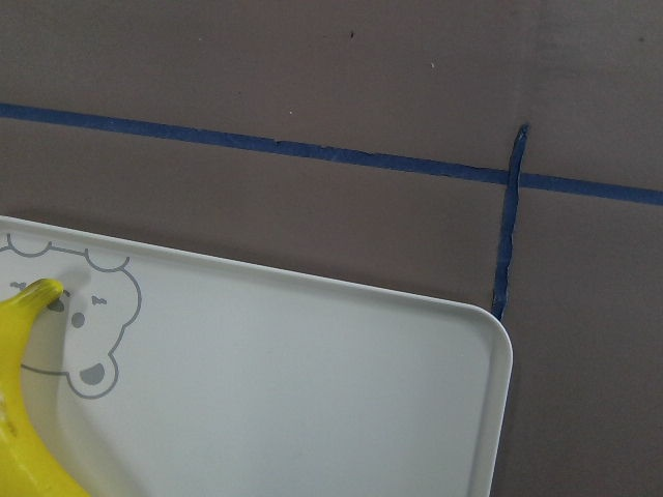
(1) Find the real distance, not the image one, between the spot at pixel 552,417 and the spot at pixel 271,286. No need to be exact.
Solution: Just about 211 millimeters.
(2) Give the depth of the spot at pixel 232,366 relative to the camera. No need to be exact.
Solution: Looks like 328 millimeters.
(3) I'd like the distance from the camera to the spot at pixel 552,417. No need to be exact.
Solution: Maybe 327 millimeters.
